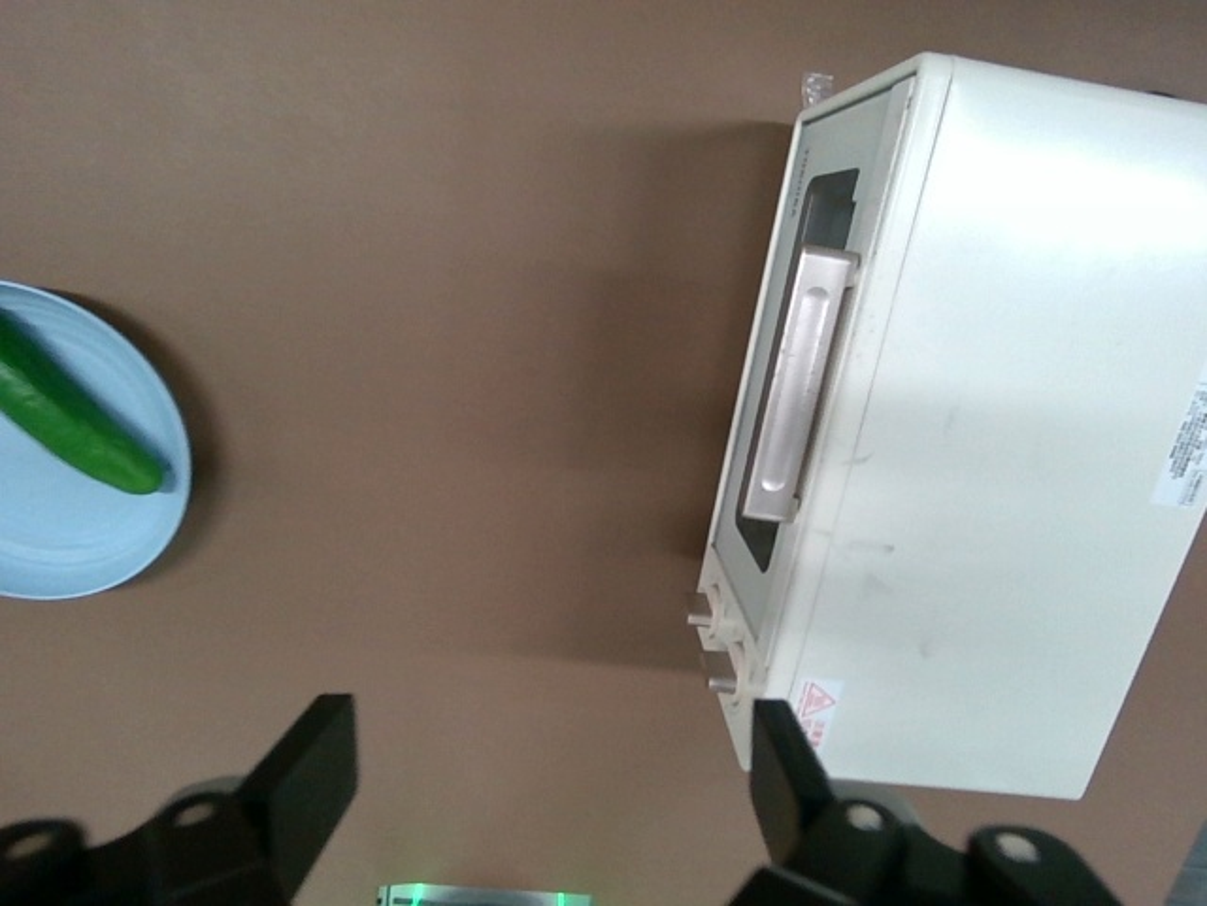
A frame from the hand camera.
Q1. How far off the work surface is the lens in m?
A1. The lens's height over the work surface is 0.521 m.

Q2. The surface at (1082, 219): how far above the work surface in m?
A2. Measured up from the work surface, the surface at (1082, 219) is at 0.210 m.

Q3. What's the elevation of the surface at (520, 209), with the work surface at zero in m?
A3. Relative to the work surface, the height of the surface at (520, 209) is 0.000 m.

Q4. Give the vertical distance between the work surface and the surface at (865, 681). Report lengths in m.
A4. The surface at (865, 681) is 0.209 m above the work surface.

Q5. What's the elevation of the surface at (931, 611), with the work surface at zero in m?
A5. The surface at (931, 611) is 0.209 m above the work surface.

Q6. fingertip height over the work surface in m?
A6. The fingertips are 0.388 m off the work surface.

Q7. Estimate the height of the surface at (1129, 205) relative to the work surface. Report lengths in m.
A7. Relative to the work surface, the height of the surface at (1129, 205) is 0.211 m.

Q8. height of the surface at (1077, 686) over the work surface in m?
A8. Relative to the work surface, the height of the surface at (1077, 686) is 0.210 m.

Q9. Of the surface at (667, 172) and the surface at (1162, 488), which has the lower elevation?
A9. Of the surface at (667, 172) and the surface at (1162, 488), the surface at (667, 172) is lower.

